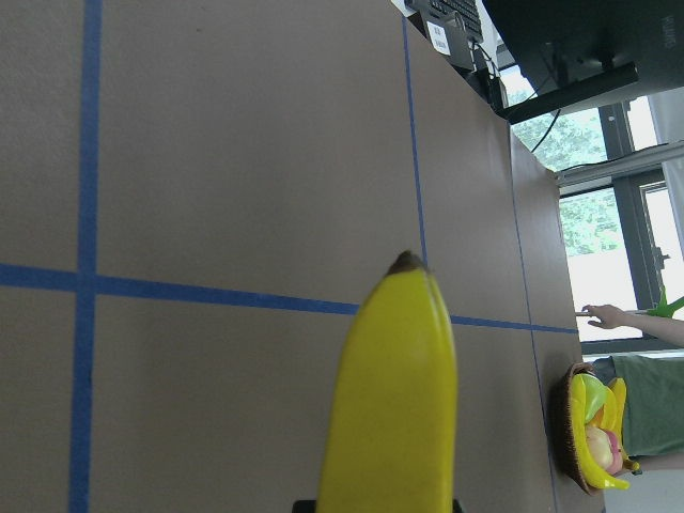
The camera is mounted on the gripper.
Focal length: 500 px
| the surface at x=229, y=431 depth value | 31.2 cm |
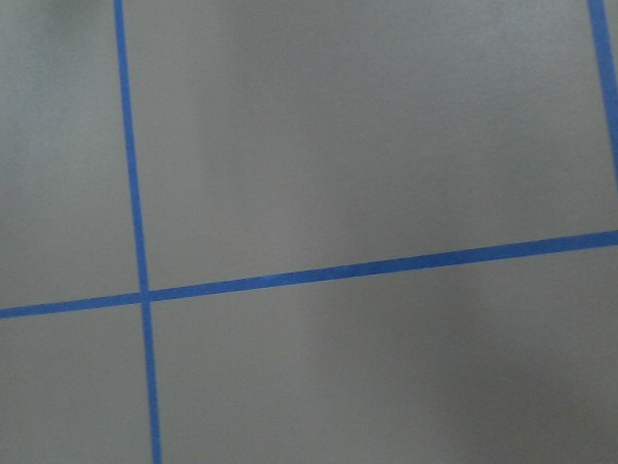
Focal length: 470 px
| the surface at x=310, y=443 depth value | 38.3 cm |
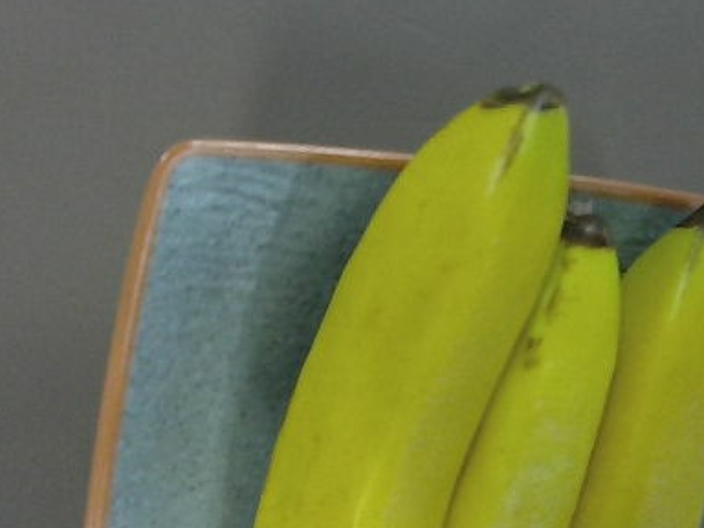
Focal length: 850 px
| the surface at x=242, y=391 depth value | 18.9 cm |
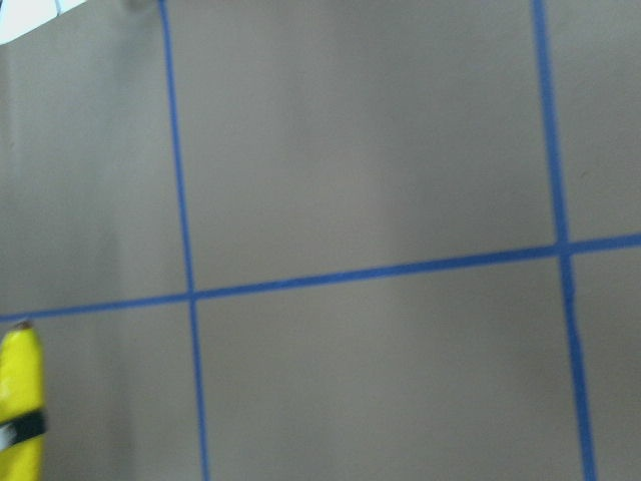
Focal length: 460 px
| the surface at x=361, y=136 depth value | 44.4 cm |
